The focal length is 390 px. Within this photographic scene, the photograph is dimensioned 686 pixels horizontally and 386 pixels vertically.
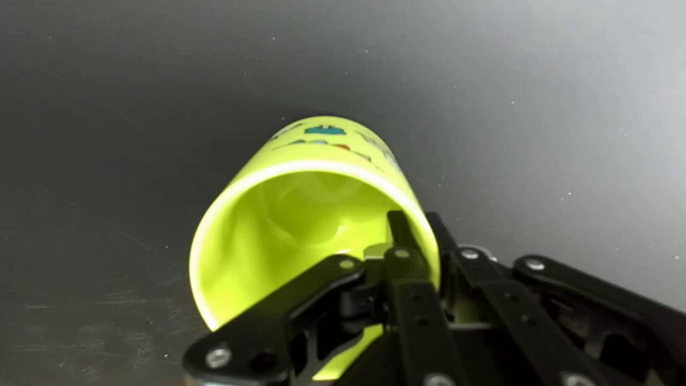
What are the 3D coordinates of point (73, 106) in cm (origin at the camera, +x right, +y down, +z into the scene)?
(-14.3, -4.6, 20.7)

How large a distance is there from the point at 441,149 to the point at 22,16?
0.220 meters

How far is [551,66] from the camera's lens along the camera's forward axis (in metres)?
0.204

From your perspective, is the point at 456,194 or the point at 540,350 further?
the point at 456,194

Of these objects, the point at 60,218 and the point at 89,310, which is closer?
the point at 60,218

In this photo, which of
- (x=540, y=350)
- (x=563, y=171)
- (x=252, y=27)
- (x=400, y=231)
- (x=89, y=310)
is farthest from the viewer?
(x=89, y=310)

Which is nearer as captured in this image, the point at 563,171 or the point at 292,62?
the point at 292,62

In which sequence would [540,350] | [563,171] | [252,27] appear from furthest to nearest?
[563,171] → [252,27] → [540,350]

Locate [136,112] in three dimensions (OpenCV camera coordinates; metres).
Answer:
(-0.110, -0.043, 0.209)

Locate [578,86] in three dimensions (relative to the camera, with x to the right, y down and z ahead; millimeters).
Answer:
(123, -57, 208)

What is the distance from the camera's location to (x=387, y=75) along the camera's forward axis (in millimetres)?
204

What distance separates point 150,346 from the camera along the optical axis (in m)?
0.271

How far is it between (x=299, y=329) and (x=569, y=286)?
0.246 feet

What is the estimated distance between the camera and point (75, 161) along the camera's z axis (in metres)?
0.218

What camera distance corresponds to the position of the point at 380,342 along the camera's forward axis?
0.091 meters

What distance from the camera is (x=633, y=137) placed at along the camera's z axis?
0.220 metres

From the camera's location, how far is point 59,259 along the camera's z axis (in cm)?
24.3

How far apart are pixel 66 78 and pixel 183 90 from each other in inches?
2.31

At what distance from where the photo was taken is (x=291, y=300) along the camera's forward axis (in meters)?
0.103

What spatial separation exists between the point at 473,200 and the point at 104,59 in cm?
21.3

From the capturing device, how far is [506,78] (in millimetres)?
206

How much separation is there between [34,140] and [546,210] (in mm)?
294

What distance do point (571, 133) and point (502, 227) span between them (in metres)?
0.065
